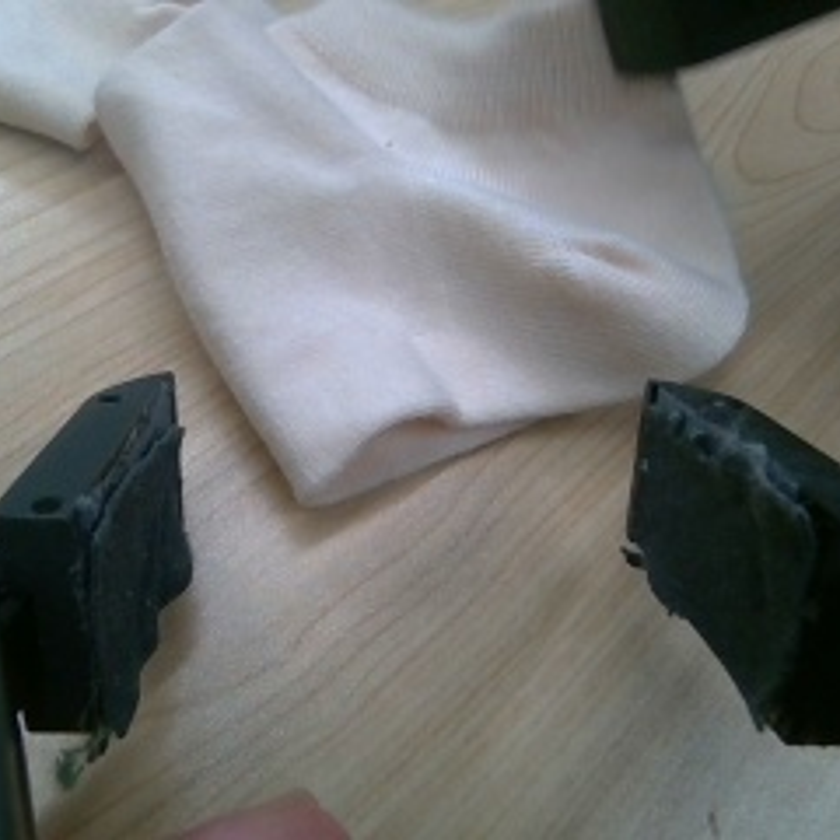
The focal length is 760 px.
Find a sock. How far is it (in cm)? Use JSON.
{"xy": [439, 218], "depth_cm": 11.8}
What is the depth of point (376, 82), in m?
0.135
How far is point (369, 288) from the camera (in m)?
0.120
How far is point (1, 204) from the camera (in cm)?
13.4
